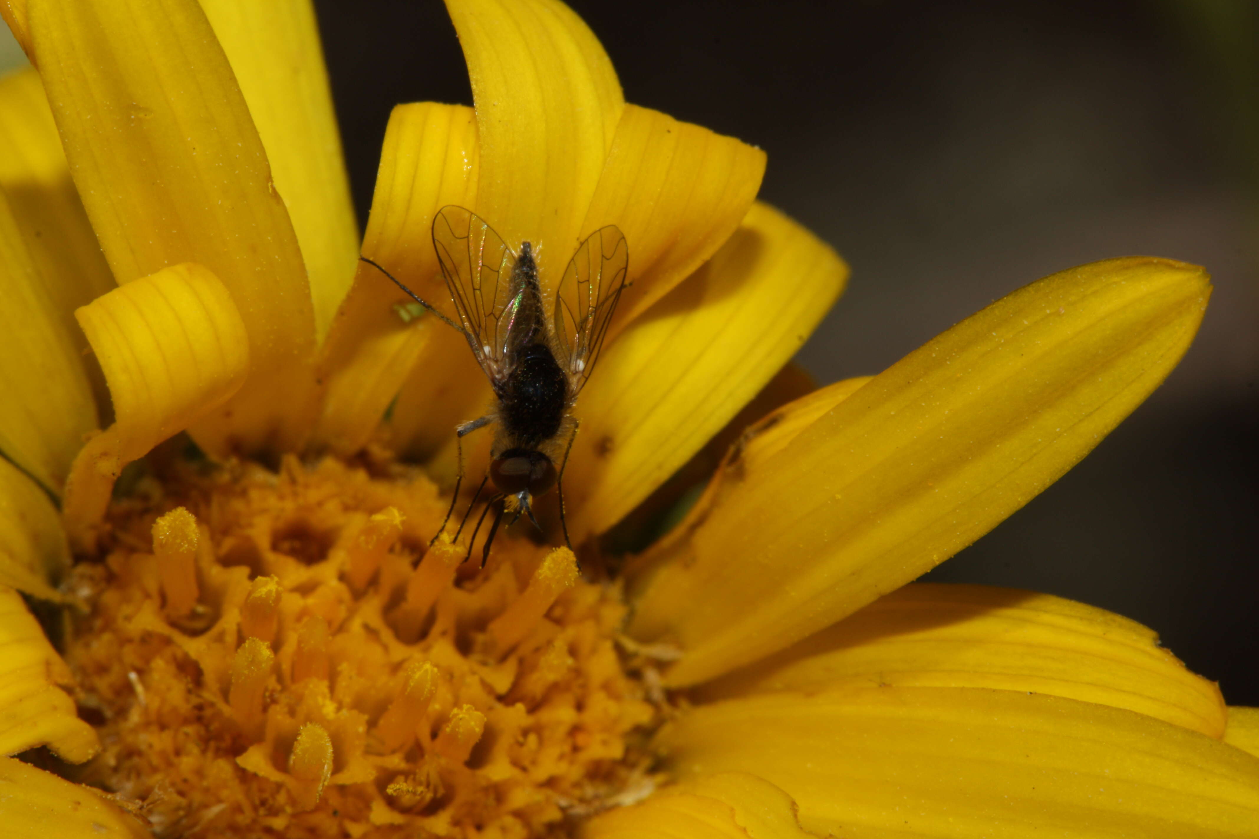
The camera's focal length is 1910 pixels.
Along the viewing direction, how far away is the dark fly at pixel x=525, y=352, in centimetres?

I'd say 5.1cm.

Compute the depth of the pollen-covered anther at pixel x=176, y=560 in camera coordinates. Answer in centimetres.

Estimated at 4.6cm.

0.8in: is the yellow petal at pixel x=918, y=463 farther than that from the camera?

yes

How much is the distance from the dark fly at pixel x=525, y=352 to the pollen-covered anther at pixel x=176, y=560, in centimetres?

Straight line: 1.1cm.

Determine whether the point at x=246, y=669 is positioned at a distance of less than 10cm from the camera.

yes

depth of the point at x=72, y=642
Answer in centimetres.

About 4.7cm from the camera.

